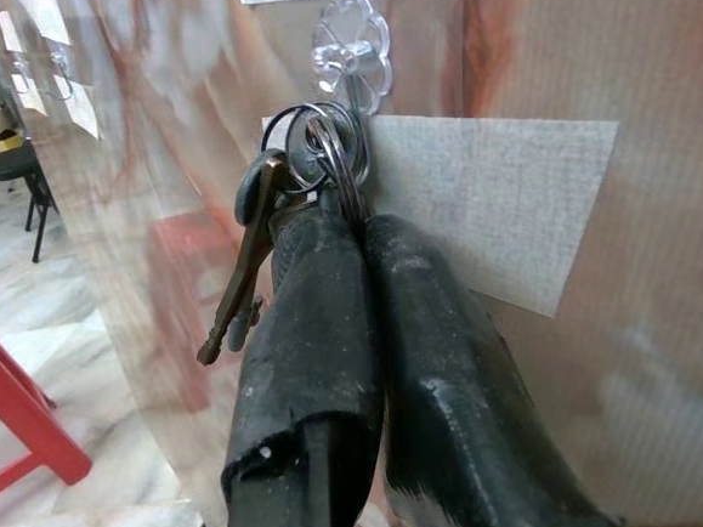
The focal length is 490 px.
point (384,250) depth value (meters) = 0.094
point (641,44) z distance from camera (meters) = 0.061
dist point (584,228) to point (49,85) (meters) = 0.441
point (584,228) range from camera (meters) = 0.076
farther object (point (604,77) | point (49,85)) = point (49,85)
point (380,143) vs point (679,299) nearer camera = point (679,299)
